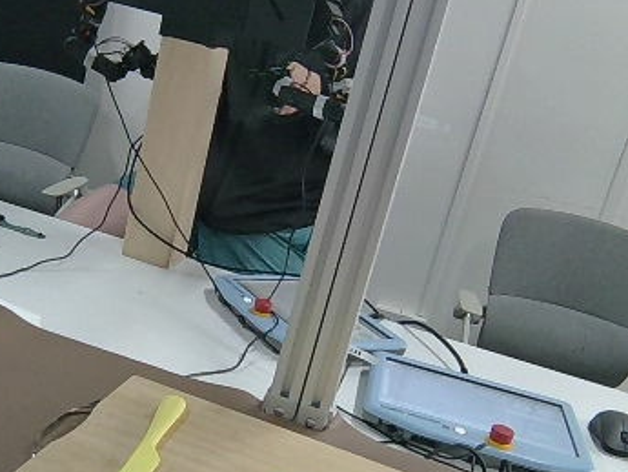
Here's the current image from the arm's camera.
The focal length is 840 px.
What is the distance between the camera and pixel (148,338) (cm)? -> 118.8 cm
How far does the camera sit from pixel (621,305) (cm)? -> 232.6 cm
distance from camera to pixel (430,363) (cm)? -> 134.1 cm
